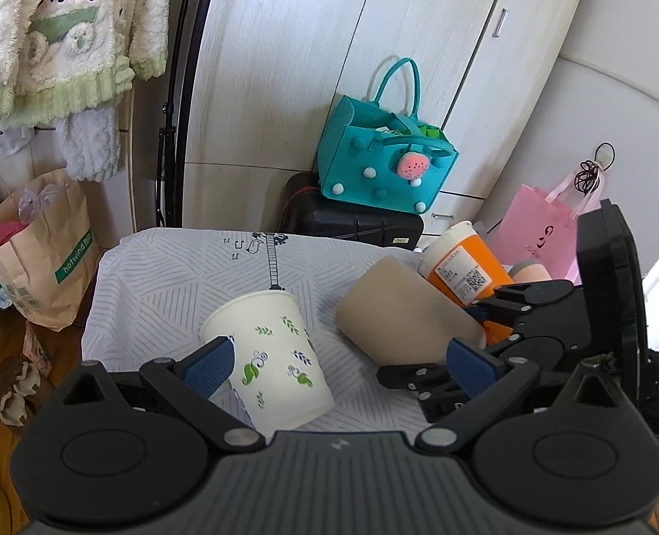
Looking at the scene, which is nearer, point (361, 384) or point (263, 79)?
point (361, 384)

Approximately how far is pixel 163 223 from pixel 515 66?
131.6cm

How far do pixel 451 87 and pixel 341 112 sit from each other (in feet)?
1.191

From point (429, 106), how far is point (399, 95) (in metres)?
0.110

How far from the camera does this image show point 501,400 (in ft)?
0.229

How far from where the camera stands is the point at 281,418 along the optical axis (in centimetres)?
17.4

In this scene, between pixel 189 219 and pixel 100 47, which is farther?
pixel 189 219

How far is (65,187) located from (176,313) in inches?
26.96

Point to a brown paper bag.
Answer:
(40, 253)

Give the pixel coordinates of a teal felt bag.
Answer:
[383,163]

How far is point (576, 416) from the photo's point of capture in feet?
0.179

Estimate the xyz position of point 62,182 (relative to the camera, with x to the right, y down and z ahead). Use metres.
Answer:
(-0.672, -0.209, 0.625)

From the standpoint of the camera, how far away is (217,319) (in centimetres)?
19.8

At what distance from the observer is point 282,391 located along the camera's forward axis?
17.9cm

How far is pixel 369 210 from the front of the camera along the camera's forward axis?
2.621ft

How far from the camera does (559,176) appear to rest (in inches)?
33.82

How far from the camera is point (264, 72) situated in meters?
0.664

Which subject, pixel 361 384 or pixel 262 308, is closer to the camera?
pixel 262 308

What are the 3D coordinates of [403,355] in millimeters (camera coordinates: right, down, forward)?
(52, 63, 229)

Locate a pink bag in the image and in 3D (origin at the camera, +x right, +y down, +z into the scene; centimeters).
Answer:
[536,235], at (62.1, -9.5, 87.1)
